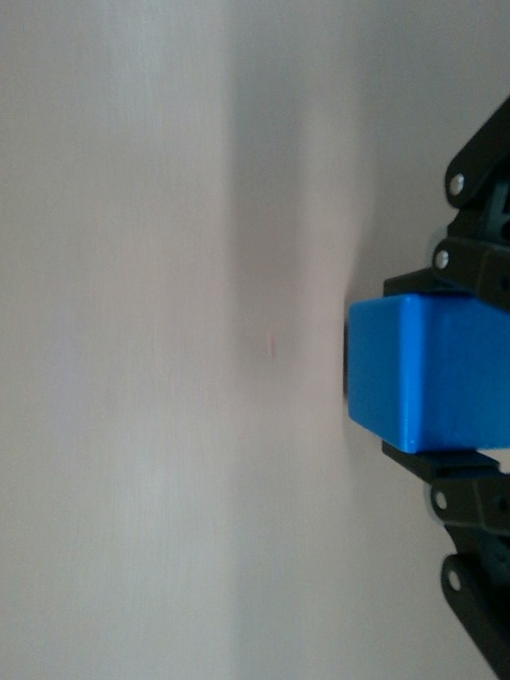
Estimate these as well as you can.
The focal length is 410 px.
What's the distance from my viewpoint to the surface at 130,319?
~180 millimetres
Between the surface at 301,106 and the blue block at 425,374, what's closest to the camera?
the blue block at 425,374
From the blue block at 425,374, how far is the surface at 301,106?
~131 millimetres
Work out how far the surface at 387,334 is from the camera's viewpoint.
~144 millimetres
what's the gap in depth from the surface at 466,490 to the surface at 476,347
~29 millimetres
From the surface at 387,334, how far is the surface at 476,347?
~28 millimetres
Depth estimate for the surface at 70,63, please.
~169 millimetres
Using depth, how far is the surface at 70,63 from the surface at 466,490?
~212 millimetres
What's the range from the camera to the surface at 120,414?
~182 millimetres
